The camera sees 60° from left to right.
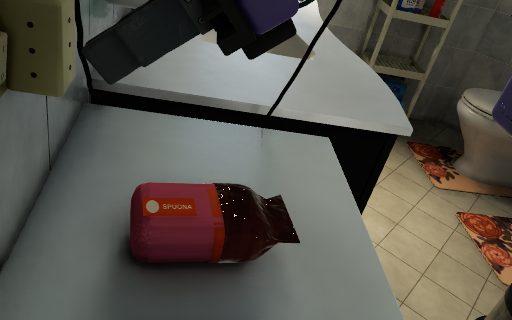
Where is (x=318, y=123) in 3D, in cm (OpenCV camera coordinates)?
(10.9, -6.4, 77.2)

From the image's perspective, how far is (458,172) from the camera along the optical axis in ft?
8.21

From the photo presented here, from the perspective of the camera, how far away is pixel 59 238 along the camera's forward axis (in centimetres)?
43.4

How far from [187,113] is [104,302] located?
0.41 meters

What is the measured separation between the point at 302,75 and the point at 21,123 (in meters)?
0.57

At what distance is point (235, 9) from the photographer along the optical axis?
23.5 centimetres

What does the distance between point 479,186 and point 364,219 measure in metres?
0.87

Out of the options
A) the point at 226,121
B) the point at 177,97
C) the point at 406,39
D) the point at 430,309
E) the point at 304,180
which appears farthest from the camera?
the point at 406,39

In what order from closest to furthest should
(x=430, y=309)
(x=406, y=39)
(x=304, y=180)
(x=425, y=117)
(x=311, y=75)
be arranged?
(x=304, y=180) < (x=311, y=75) < (x=430, y=309) < (x=406, y=39) < (x=425, y=117)

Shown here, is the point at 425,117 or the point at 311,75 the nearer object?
the point at 311,75

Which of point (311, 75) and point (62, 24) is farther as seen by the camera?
point (311, 75)

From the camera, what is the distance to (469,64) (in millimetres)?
2808

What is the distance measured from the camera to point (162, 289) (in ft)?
1.35

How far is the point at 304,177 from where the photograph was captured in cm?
61.2

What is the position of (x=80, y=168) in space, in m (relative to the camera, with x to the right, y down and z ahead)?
(-0.209, 0.010, 0.527)

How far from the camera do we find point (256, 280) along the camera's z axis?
44.3cm

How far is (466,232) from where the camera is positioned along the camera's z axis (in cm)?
205.9

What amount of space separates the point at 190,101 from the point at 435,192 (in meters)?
1.91

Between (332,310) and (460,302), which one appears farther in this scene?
(460,302)

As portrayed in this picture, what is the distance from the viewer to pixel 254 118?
755 mm

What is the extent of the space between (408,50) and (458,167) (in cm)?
77.5

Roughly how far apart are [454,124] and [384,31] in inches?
38.63

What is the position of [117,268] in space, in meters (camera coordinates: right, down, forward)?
(-0.131, 0.103, 0.419)
